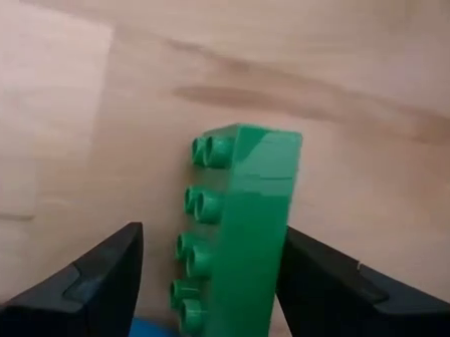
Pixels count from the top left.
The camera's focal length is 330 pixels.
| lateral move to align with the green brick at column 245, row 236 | Right 7 millimeters |
